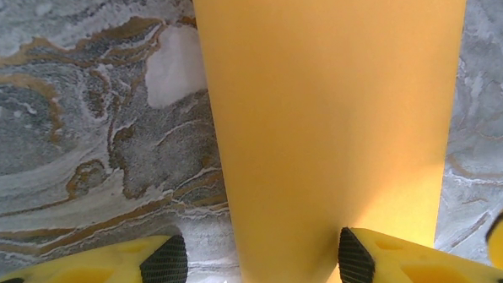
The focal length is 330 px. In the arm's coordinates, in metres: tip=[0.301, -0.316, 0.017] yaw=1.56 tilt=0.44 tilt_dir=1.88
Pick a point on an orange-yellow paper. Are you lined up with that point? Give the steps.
Orange-yellow paper: at (330, 17)
Going straight down, the gripper lands at: (250, 235)
Error right in the picture ≈ 0.019 m
Error up in the picture ≈ 0.061 m
Picture right, in the arm's axes = (cos(yaw), sin(yaw)) = (cos(1.56), sin(1.56)) = (0.011, 1.000)
Picture up, in the arm's axes = (-sin(yaw), cos(yaw)) = (-1.000, 0.011)
Move = error right × picture right + error up × picture up = 0.019 × (0.011, 1.000) + 0.061 × (-1.000, 0.011) = (-0.061, 0.020) m
Target = tip + move = (0.301, -0.316) + (-0.061, 0.020) = (0.240, -0.296) m
Length of the move = √((-0.061)² + 0.020²) = 0.064 m
Lined up (within 0.02 m)? 0.064 ≥ 0.02, so no
